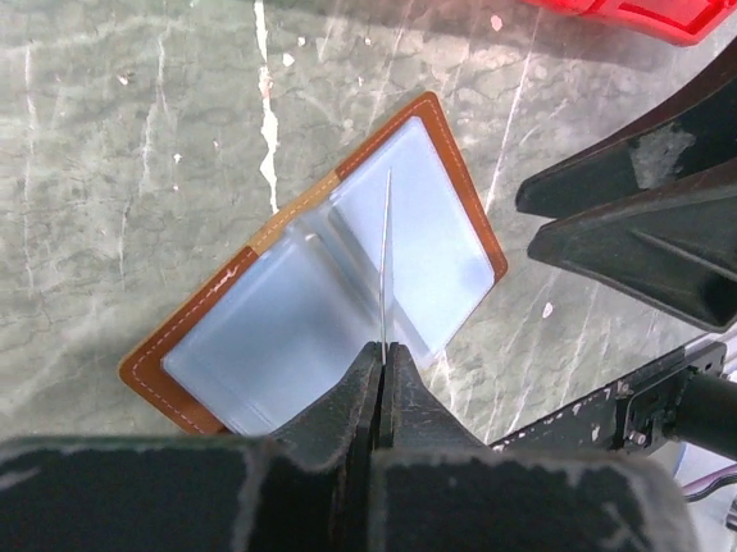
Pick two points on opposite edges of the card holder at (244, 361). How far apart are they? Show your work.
Physical span ≈ 15.7 cm
Opposite edges: (185, 428), (473, 189)
Span in pixels = √((473 - 185)² + (428 - 189)²) = 374 px
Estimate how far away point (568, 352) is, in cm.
32.9
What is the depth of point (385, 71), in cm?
20.0
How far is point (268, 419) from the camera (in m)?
0.178
